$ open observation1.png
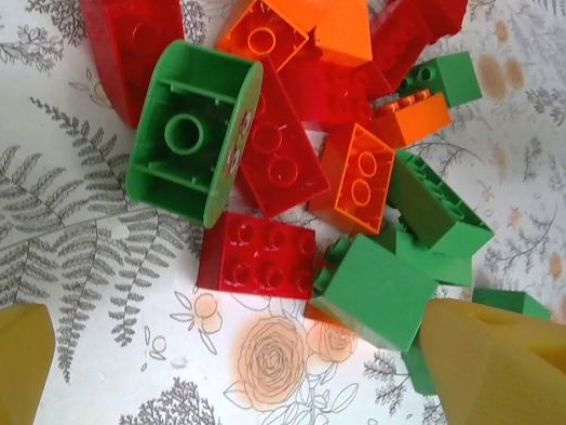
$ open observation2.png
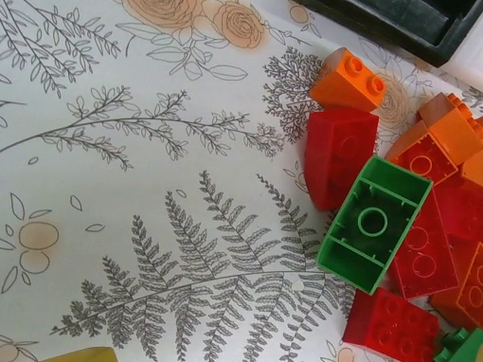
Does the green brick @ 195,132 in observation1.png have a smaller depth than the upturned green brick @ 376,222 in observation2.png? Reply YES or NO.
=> YES.
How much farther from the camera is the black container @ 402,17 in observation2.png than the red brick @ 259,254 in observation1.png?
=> 38 mm.
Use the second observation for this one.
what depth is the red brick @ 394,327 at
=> 194 mm.
